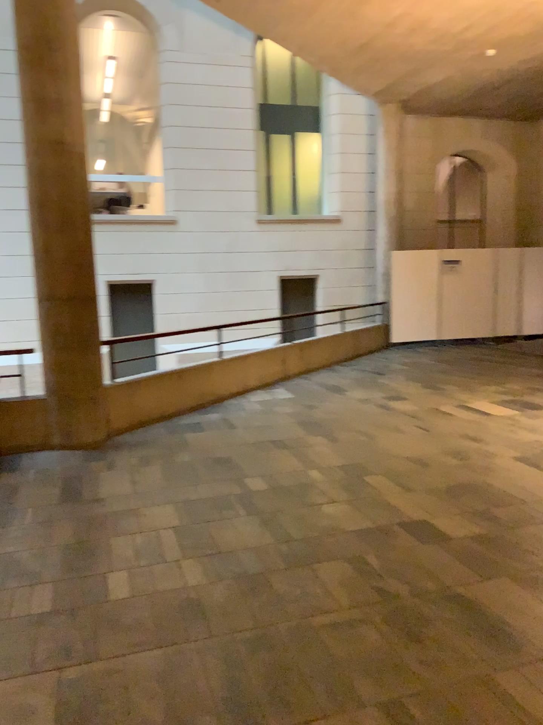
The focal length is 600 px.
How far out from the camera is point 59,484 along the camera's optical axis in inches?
178

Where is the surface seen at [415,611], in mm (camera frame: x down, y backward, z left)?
(1138, -2709, -649)

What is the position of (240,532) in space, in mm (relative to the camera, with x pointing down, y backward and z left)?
(1027, -3572, 193)

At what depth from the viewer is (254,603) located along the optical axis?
2807mm

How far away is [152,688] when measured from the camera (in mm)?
2252

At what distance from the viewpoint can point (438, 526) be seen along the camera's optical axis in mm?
3584

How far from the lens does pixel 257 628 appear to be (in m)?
2.61

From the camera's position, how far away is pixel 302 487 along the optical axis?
4309 mm

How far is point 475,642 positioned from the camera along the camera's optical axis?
2475 millimetres

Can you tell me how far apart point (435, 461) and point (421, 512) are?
3.35 ft

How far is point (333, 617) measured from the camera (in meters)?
2.68

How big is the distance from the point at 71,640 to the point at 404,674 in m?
1.40

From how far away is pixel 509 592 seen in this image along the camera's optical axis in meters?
2.86

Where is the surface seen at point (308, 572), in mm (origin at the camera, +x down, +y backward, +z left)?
(1090, -3082, -184)

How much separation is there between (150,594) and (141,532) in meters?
0.74
